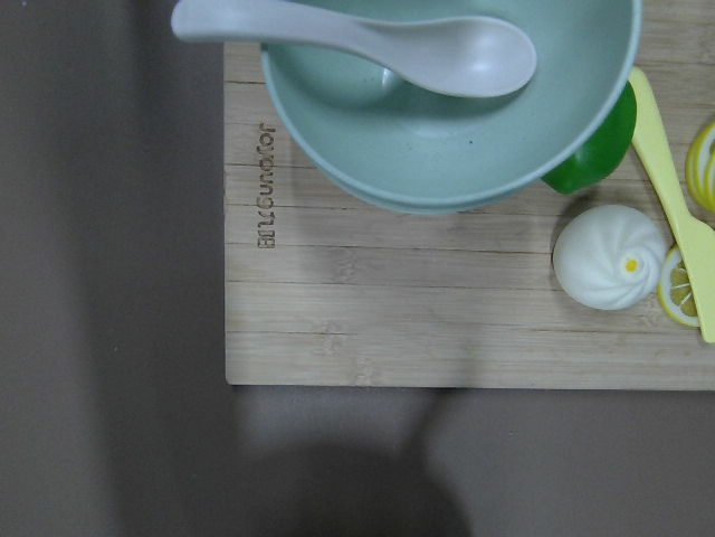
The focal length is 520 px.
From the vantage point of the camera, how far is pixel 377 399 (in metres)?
0.330

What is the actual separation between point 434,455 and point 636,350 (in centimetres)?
14.3

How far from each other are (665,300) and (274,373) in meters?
0.241

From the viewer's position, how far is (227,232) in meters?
0.299

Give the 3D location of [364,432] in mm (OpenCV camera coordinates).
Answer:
(4, 107, 334)

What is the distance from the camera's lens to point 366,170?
21.4cm

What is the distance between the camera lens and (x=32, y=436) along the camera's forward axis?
326mm

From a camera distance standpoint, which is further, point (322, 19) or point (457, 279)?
point (457, 279)

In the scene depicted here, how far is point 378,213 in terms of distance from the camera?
301 mm

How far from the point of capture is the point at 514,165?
0.205 metres

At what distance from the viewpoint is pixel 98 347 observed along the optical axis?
318 millimetres

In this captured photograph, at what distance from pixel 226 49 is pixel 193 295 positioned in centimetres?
14.3

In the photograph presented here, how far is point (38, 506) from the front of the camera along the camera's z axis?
1.093 ft

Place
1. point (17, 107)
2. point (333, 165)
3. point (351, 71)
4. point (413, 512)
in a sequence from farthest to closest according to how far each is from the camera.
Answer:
1. point (413, 512)
2. point (17, 107)
3. point (351, 71)
4. point (333, 165)

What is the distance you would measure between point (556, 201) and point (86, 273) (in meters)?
0.283

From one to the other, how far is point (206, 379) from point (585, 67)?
26.6cm

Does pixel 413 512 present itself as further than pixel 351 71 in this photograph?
Yes

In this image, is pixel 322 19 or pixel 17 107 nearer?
pixel 322 19

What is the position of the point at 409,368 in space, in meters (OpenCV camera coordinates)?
(0.031, 0.062, 0.316)

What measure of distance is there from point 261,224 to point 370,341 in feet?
0.312

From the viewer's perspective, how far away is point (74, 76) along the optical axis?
0.959ft

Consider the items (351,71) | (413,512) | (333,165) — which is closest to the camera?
(333,165)

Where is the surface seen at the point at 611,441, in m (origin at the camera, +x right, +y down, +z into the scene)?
(0.167, 0.115, 0.340)
